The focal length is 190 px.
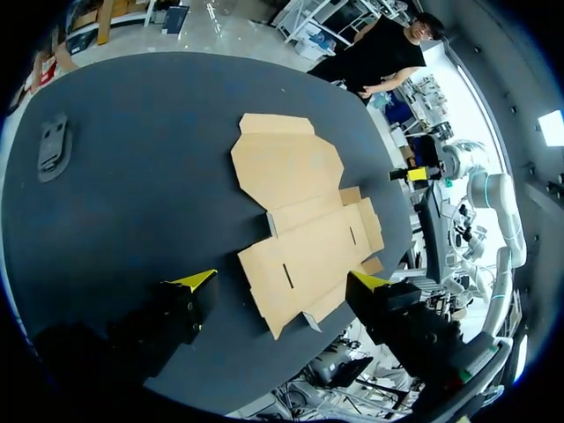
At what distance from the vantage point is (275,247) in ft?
0.92

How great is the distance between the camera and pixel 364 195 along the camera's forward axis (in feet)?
1.52

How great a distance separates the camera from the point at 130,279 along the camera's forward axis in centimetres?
15.4

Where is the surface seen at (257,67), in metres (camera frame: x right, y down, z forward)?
(-0.065, -0.349, 0.367)

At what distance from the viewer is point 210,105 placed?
0.27m

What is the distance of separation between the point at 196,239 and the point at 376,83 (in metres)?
1.40

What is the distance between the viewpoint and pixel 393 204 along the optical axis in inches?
22.66

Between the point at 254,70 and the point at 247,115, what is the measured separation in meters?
0.18

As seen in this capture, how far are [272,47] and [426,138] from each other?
2.52m

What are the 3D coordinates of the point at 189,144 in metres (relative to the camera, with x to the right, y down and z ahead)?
(-0.140, -0.093, 0.239)

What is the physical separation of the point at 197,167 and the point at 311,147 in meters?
0.24

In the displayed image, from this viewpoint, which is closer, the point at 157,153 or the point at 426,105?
the point at 157,153

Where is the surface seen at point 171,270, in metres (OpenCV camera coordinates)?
(-0.138, 0.077, 0.189)

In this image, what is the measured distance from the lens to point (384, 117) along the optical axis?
11.242 feet

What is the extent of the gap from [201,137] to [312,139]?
0.24 metres

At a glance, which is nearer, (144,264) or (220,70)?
(144,264)

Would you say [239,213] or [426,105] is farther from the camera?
[426,105]

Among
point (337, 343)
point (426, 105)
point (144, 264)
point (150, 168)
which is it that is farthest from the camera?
point (426, 105)

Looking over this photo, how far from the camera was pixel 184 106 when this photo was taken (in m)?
0.24

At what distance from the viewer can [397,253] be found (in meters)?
0.52

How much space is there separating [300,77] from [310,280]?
535 millimetres

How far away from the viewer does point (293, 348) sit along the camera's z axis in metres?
0.25

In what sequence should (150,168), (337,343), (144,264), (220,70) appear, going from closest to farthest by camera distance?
(144,264)
(150,168)
(220,70)
(337,343)
